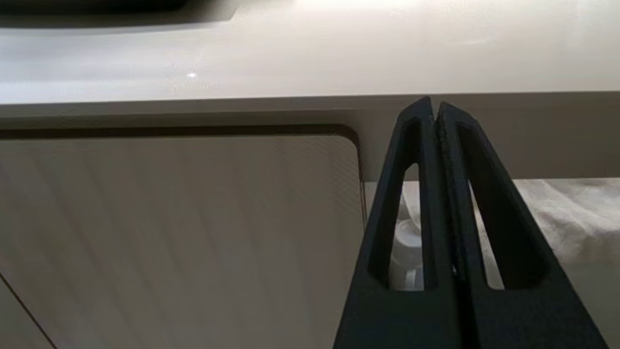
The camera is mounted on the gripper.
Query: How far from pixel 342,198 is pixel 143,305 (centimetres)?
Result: ~29.3 cm
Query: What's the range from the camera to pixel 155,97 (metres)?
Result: 0.490 m or so.
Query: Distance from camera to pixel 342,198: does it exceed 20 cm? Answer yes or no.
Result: Yes.
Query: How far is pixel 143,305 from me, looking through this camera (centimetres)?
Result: Maybe 68.4 cm.
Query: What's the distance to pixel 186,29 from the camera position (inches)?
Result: About 22.8 in from the camera.
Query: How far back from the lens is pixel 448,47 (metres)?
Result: About 0.504 m from the camera.
